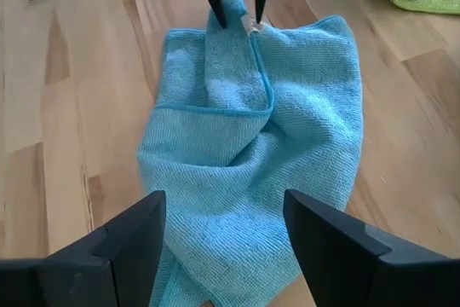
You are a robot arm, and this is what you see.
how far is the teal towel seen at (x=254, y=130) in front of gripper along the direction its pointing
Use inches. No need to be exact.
5 in more.
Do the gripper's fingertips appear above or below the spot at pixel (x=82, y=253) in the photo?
In the photo, the gripper's fingertips are above the spot at pixel (x=82, y=253).
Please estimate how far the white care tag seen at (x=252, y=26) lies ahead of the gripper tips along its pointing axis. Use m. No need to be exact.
0.19 m in the pointing direction.
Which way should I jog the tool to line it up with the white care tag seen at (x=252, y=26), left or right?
The white care tag seen at (x=252, y=26)? right.
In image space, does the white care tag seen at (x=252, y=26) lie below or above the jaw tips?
The white care tag seen at (x=252, y=26) appears above the jaw tips in the image.
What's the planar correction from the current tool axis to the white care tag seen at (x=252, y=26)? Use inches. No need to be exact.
Move 1 in to the right and 3 in up.
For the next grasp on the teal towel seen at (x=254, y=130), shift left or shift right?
I'm going with right.
